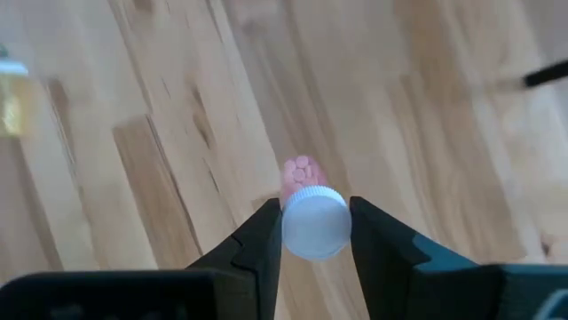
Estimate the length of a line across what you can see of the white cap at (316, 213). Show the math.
Physical size ≈ 2.6 cm
Opposite edges: (316, 186), (316, 259)
Size in the image = 259 − 186 = 73 px
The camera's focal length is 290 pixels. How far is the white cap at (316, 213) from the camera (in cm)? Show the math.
Distance = focal length × physical size ÷ size in the image = 290 × 2.6 ÷ 73 = 10.3 cm
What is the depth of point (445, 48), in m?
0.23
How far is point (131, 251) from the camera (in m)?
0.26
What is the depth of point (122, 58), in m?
0.25
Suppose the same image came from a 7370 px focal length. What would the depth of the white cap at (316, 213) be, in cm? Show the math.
Distance = focal length × physical size ÷ size in the image = 7370 × 2.6 ÷ 73 = 262.5 cm
